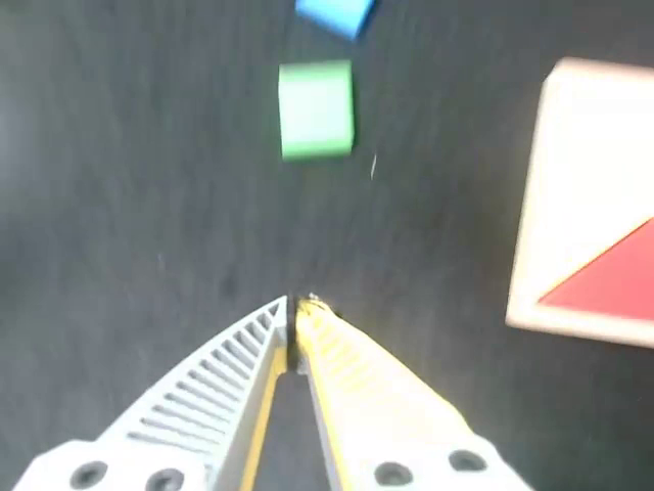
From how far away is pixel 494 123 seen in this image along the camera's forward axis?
0.771 ft

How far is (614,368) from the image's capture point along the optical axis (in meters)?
0.232

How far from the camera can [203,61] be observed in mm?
247

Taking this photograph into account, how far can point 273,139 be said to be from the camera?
244 mm

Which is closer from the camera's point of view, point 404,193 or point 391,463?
point 391,463

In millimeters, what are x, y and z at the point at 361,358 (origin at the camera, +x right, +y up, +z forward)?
(10, -25, 99)

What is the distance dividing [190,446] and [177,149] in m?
0.199

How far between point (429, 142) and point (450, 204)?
3.3 cm

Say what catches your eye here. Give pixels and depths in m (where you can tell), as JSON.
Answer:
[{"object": "green square", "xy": [317, 109], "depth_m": 0.230}, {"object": "blue triangle", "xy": [333, 13]}]

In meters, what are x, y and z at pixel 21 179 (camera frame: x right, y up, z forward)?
(-0.163, 0.033, 0.258)

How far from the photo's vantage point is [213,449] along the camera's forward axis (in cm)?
7.6

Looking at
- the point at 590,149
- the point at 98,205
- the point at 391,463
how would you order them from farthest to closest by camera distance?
the point at 98,205, the point at 590,149, the point at 391,463

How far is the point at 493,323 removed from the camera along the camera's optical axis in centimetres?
23.7

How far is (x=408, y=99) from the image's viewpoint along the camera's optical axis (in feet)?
0.782

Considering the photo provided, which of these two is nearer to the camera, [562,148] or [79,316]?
[562,148]

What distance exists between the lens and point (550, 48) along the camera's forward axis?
231mm

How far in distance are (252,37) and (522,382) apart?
22.4 cm

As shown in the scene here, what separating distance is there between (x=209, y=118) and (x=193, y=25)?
0.049 metres
